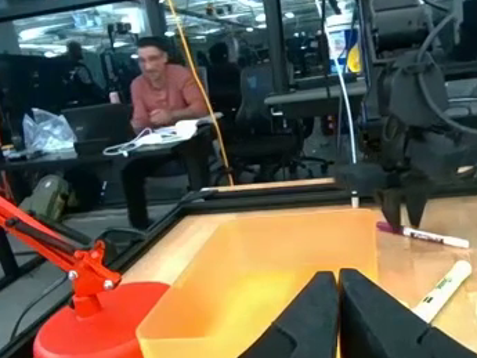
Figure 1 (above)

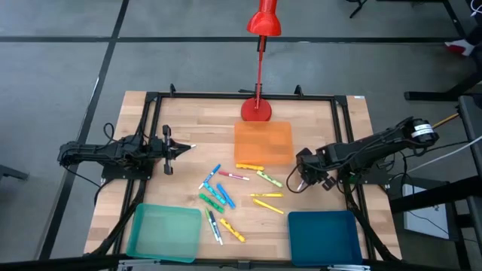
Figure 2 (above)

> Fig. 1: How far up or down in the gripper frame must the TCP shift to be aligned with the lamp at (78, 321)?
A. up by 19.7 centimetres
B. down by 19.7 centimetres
B
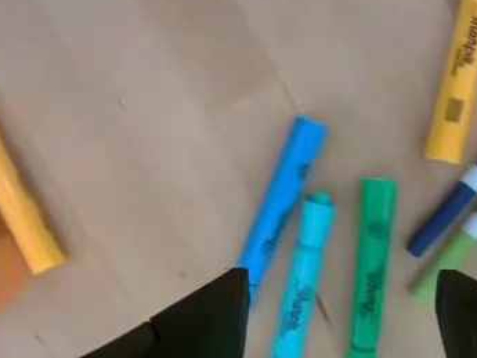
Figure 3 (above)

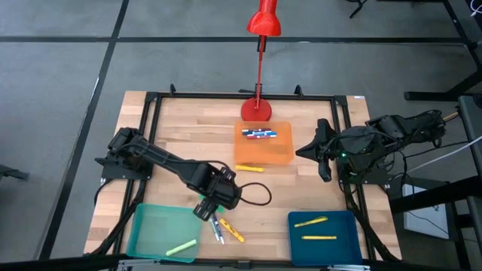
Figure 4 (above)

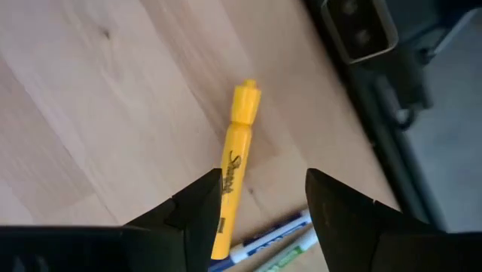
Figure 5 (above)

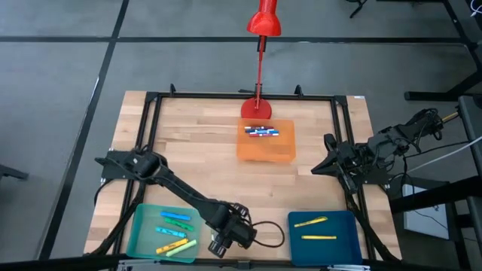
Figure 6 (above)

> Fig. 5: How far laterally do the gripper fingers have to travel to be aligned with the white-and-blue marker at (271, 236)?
Right by 1.0 centimetres
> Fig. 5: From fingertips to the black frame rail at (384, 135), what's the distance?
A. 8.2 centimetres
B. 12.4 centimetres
B
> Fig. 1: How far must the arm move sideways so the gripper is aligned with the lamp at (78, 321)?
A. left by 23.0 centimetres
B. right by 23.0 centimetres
A
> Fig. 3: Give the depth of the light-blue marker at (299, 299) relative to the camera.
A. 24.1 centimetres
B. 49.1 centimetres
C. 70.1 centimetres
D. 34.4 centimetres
A
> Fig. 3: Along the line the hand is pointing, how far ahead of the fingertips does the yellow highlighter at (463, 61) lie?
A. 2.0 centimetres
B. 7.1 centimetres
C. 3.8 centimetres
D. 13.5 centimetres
D
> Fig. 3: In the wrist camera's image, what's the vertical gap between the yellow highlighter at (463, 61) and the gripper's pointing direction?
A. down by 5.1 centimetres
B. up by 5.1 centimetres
B
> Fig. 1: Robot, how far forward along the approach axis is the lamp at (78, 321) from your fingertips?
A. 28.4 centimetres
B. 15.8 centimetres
A
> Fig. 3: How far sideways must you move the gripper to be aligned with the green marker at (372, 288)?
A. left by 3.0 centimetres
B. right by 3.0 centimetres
B
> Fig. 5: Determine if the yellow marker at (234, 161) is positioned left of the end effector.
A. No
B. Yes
B
